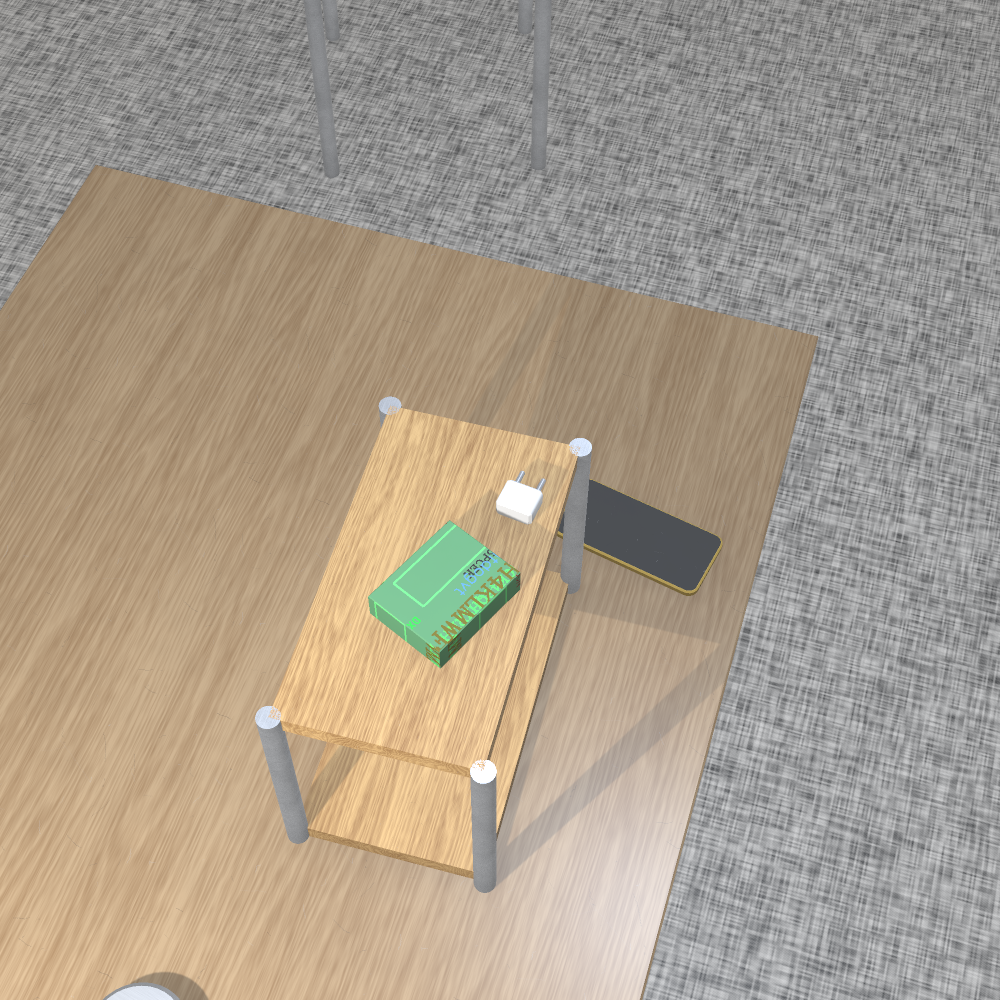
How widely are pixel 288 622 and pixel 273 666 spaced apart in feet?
0.160

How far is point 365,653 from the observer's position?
1.234 m

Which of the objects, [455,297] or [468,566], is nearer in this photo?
[468,566]

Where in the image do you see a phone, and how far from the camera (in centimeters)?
(647,539), 155.6 centimeters

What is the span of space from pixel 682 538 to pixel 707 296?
1.251 meters

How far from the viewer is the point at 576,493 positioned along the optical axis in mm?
1388

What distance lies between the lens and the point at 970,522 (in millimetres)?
2469

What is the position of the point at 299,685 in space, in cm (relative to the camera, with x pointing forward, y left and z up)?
(121.8, 15.5, -14.3)

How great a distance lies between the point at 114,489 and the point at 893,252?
5.478 feet

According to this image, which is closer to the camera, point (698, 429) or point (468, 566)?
point (468, 566)

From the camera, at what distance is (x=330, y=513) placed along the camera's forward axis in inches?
62.28

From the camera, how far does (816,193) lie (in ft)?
9.425

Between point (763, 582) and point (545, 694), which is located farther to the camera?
point (763, 582)

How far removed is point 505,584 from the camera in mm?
1238

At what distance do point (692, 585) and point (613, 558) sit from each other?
0.267ft

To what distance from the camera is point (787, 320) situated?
2702 mm

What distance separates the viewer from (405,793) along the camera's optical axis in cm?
139.3

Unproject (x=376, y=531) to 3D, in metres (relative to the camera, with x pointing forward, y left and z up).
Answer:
(1.298, 0.102, -0.026)
